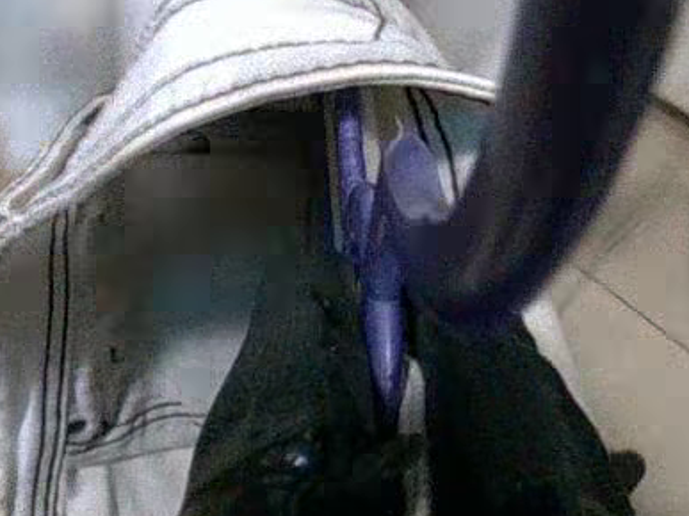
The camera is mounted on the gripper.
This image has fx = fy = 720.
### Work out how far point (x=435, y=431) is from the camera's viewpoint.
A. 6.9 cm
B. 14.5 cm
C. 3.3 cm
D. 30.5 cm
A

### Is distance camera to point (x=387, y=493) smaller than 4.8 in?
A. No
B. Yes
B

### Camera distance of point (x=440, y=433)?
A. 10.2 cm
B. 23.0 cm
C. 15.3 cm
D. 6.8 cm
D

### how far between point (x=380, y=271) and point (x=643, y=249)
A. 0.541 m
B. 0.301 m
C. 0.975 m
C

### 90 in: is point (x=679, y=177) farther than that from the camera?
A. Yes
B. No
B

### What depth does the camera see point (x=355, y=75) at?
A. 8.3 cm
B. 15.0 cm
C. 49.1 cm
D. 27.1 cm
A

